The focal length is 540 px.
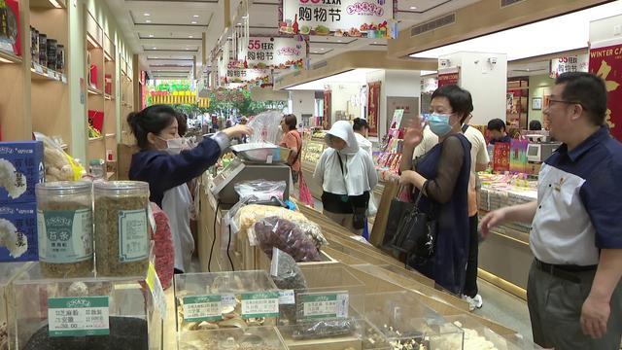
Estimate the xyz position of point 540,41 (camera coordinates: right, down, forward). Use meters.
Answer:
(4.29, -2.50, 10.14)

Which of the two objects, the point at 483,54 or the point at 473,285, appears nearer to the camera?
the point at 473,285

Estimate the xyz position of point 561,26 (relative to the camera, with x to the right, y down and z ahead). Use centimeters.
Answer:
(407, -241, 884)

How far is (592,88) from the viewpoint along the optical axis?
241 centimetres

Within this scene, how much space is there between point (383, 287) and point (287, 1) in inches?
197

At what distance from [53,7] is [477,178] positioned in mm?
4016

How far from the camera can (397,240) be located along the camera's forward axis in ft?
10.7

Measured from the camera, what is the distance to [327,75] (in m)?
17.0

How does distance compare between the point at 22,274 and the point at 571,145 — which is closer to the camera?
the point at 22,274

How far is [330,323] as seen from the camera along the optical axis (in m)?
1.68

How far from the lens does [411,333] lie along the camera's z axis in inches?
70.7

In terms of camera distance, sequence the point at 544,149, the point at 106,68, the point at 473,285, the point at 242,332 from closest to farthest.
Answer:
the point at 242,332, the point at 473,285, the point at 544,149, the point at 106,68

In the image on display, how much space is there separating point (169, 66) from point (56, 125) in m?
18.3

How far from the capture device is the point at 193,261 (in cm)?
640

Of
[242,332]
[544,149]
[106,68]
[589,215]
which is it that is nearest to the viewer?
[242,332]

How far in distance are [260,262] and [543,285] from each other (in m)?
1.36

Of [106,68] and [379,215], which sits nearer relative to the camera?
[379,215]

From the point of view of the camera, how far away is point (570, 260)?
2379 mm

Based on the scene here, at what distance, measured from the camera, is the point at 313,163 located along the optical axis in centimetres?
1223

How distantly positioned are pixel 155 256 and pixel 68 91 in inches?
128

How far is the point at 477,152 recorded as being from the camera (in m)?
5.14

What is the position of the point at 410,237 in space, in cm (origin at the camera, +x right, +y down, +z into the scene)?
(58, 37, 319)

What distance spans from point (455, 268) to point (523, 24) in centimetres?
528
